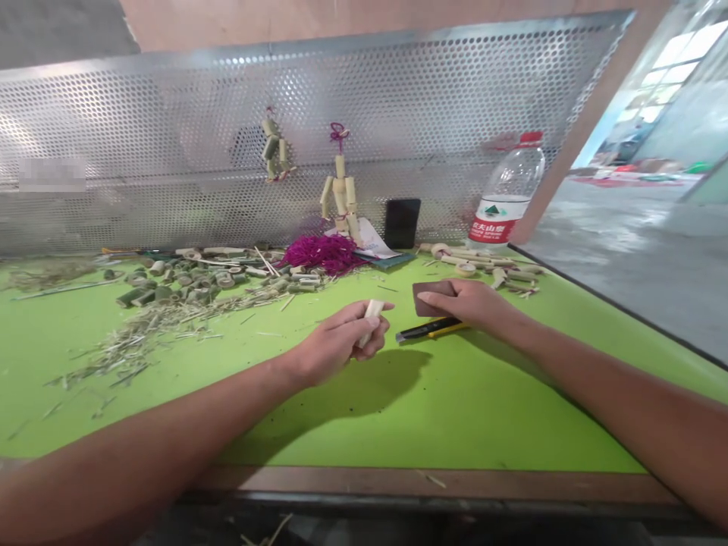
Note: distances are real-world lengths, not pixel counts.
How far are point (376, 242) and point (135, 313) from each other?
1.953 feet

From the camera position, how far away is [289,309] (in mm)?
428

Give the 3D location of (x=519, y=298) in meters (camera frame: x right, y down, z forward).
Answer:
(0.278, 0.061, 0.488)

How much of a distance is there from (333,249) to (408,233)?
23.3 cm

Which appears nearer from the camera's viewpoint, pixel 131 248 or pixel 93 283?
pixel 93 283

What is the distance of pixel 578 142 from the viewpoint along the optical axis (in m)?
1.81

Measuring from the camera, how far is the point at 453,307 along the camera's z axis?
343mm

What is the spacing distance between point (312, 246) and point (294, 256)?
2.12 inches

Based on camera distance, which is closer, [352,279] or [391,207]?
[352,279]

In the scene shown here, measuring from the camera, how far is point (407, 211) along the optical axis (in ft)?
2.07

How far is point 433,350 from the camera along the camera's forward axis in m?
0.36

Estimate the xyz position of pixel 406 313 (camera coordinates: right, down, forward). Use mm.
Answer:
(72, 94, 436)

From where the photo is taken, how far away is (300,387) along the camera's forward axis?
9.22 inches

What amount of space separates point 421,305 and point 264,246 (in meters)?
0.50

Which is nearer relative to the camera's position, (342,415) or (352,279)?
(342,415)

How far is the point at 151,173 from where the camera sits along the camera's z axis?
39.29 inches

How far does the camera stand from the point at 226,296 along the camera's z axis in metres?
0.46

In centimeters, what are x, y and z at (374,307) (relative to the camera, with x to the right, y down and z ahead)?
(1.1, 5.4, 28.8)

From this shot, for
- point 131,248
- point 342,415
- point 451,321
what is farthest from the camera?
point 131,248

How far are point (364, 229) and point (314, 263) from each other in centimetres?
20.8

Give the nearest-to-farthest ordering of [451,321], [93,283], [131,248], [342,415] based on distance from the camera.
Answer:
[342,415], [451,321], [93,283], [131,248]

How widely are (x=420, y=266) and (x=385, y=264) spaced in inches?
3.62

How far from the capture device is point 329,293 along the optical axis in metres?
0.48
